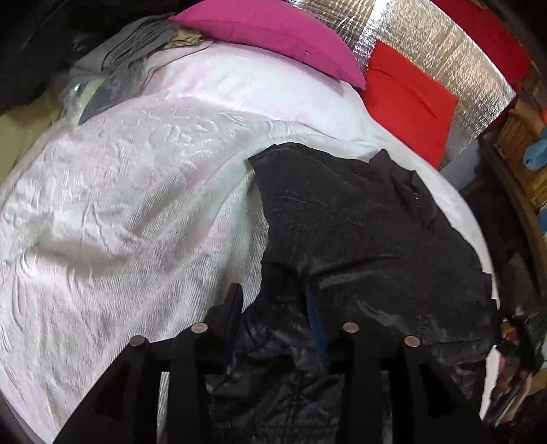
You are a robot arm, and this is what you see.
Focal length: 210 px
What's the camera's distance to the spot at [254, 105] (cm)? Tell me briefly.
The distance between the lens and the spot at [254, 105] is 33.5cm.
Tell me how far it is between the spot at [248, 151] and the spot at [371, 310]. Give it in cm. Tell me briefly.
distance from the spot at [248, 151] to the spot at [371, 310] is roughly 21.7cm
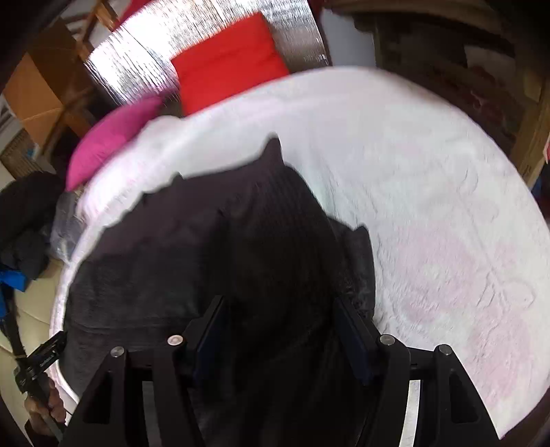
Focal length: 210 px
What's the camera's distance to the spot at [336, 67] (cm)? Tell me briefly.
The distance between the lens and the spot at [336, 67] is 43.1cm.
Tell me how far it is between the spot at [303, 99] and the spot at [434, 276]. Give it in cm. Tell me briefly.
distance from the spot at [303, 99] to the spot at [434, 276] is roughly 36.4cm
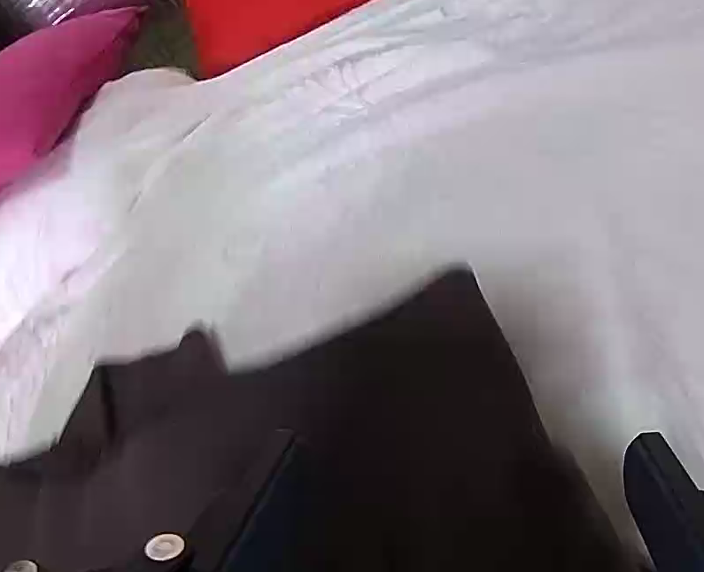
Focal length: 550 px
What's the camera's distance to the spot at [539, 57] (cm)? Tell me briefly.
The distance between the lens and the spot at [539, 57] is 30.6cm.
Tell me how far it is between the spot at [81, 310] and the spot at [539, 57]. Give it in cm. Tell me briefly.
distance from the spot at [81, 310] to the spot at [539, 57] is roughly 41.9cm
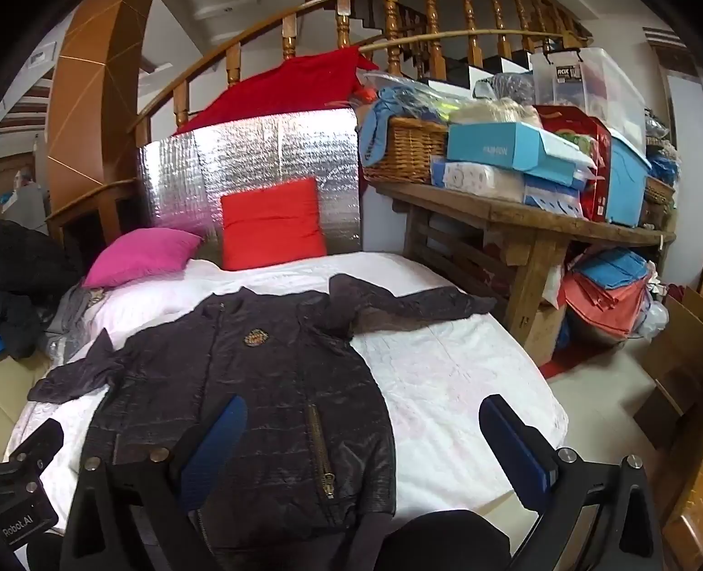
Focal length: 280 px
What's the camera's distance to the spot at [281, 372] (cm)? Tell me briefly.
The distance between the lens and the spot at [281, 372] is 41.6cm.
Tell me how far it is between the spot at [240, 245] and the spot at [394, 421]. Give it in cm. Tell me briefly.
distance from the spot at [240, 245] to the spot at [394, 421] is roughly 88.0cm
